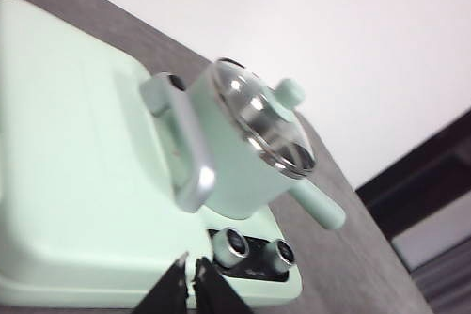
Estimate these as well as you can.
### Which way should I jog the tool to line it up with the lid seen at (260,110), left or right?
right

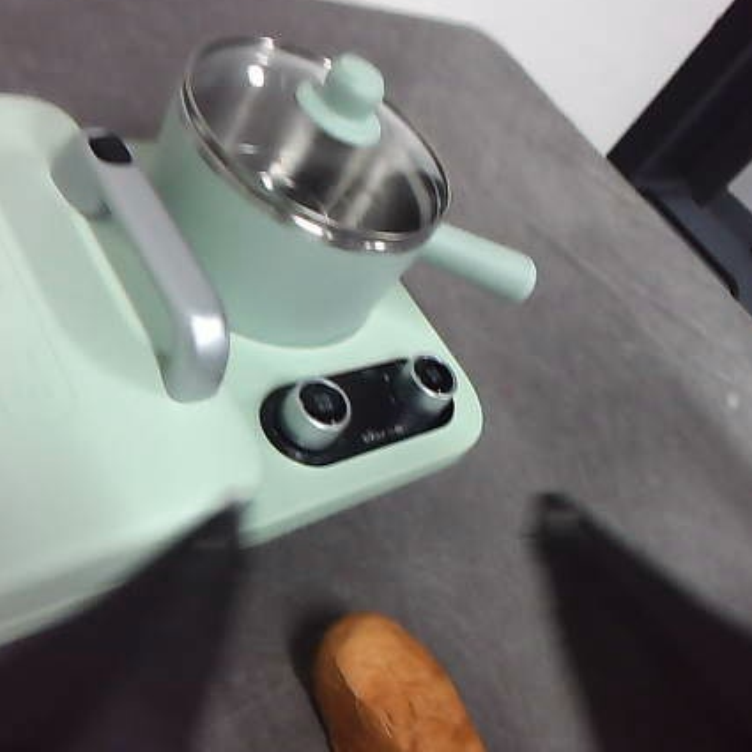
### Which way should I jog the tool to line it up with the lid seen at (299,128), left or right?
left

